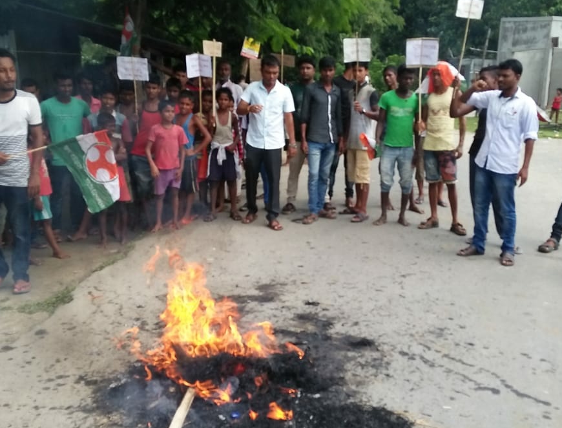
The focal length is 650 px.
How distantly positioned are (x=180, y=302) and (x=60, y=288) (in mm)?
1655

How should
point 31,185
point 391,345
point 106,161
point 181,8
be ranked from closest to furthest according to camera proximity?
1. point 391,345
2. point 31,185
3. point 106,161
4. point 181,8

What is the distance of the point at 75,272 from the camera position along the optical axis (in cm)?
625

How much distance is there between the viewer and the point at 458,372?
13.5 feet

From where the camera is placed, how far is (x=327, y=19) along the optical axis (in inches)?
369

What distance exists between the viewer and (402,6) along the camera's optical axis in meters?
35.8

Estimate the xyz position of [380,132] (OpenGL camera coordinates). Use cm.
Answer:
(119, 97, -782)

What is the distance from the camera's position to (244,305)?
526cm

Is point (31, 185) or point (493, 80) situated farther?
point (493, 80)

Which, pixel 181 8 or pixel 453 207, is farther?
pixel 181 8

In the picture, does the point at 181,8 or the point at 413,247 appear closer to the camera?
the point at 413,247

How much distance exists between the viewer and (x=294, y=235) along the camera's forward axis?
7.42 m

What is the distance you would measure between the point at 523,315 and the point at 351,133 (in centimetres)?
381

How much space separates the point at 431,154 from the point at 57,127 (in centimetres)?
424

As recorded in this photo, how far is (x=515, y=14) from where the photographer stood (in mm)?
31454

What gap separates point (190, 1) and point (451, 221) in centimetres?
457

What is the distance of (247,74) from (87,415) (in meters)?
8.77

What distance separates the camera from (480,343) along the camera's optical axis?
4.55 meters

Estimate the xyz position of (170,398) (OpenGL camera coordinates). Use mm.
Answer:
(-621, -1033, -3653)

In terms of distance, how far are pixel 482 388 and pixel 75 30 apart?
1116cm

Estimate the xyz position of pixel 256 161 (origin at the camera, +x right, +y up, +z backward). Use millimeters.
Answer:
(-291, 631, -7810)

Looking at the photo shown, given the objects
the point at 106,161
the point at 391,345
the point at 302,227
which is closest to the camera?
the point at 391,345

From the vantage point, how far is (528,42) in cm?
2915
